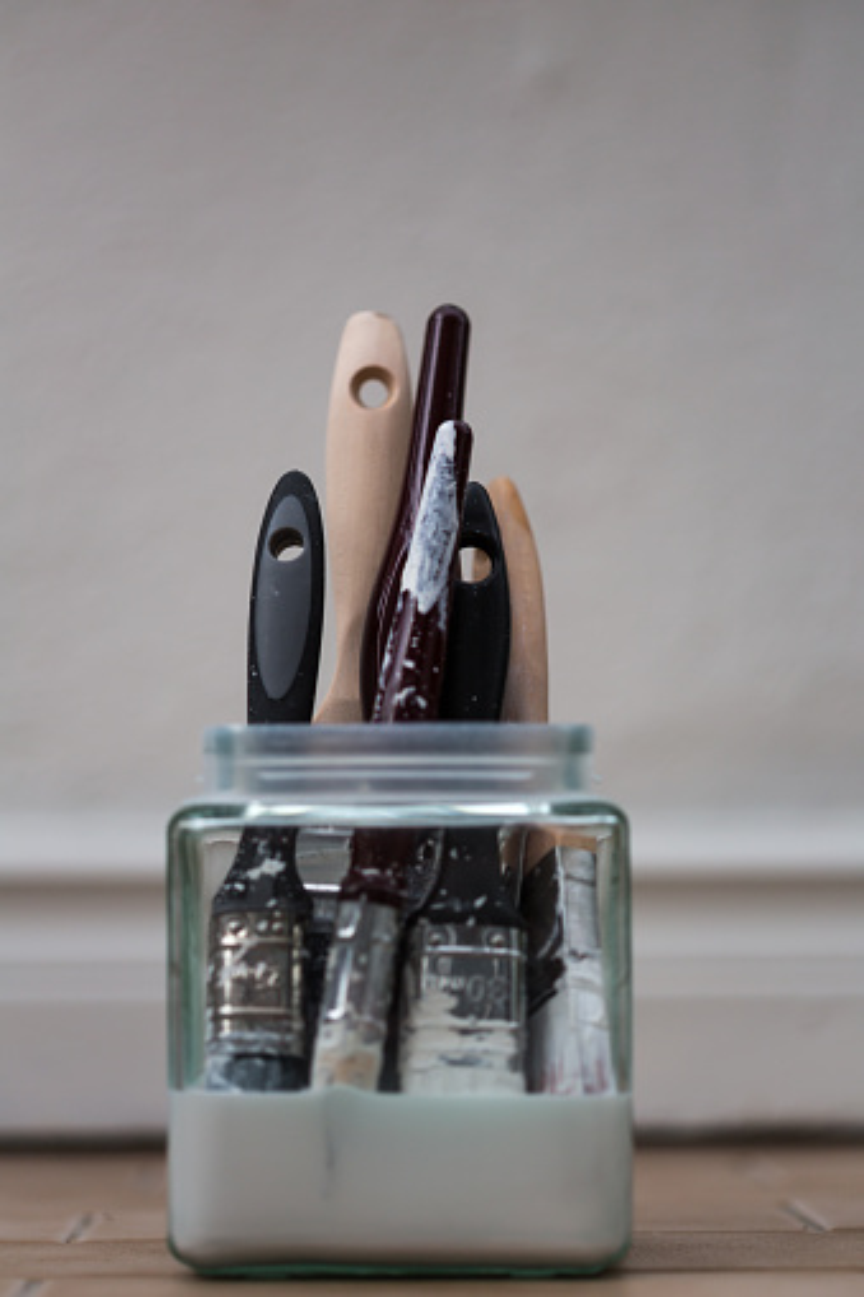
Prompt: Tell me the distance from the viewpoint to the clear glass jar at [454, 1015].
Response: Approximately 58.1 centimetres.

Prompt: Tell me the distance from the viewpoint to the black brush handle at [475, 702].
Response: Approximately 62.7 centimetres.

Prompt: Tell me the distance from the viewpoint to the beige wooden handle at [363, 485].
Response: Approximately 66.1 centimetres.

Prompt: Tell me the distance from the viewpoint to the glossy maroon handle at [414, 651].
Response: Approximately 60.8 centimetres.

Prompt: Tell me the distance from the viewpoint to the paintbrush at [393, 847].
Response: Approximately 59.6 centimetres.

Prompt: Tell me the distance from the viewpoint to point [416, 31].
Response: Approximately 87.5 centimetres.

